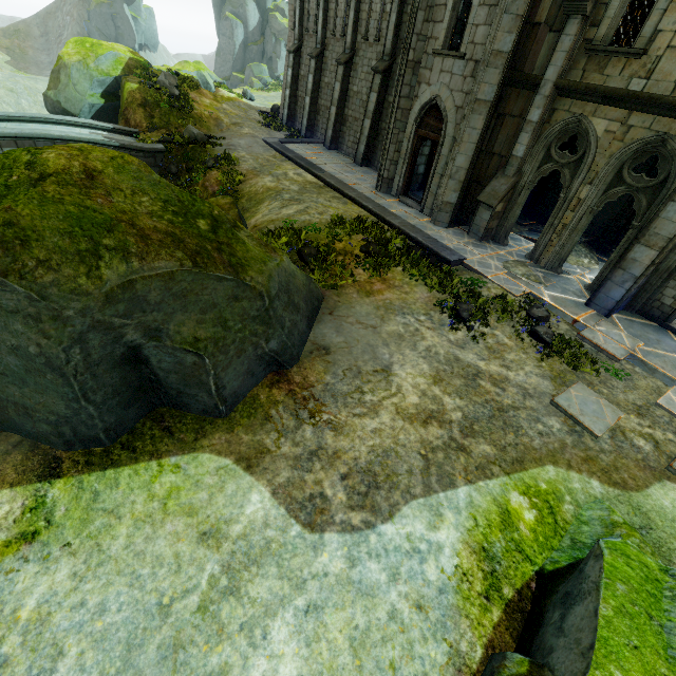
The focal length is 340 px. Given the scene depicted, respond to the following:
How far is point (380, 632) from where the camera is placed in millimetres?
4055

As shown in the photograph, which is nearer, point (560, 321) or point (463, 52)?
point (560, 321)

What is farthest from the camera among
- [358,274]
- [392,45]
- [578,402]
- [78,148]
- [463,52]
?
[392,45]

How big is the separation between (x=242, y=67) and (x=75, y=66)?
4841cm

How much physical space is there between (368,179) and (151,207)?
45.1 feet

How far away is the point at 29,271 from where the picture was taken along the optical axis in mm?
4273

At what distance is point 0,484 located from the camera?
4711mm

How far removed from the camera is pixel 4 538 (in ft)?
14.0

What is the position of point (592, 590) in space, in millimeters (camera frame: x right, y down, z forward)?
(3053, 3041, 4062)

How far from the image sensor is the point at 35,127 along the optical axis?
1568cm

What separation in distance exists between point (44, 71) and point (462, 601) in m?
83.9

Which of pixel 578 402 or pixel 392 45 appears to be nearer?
pixel 578 402

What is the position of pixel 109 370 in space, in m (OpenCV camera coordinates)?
(-3.40, 0.48, 5.02)

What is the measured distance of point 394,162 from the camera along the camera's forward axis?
1484 cm

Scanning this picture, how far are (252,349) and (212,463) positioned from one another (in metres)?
2.03

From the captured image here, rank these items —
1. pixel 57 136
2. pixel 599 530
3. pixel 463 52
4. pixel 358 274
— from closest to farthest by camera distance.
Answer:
pixel 599 530
pixel 358 274
pixel 463 52
pixel 57 136

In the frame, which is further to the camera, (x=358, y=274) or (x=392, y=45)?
(x=392, y=45)

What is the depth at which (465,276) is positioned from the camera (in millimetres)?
10641

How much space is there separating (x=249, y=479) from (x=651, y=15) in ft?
44.5

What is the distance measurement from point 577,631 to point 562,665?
1.38 feet

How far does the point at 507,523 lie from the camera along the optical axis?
531 centimetres

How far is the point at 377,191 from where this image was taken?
15742mm

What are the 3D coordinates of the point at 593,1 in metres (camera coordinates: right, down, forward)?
(6.53, -8.62, 8.66)
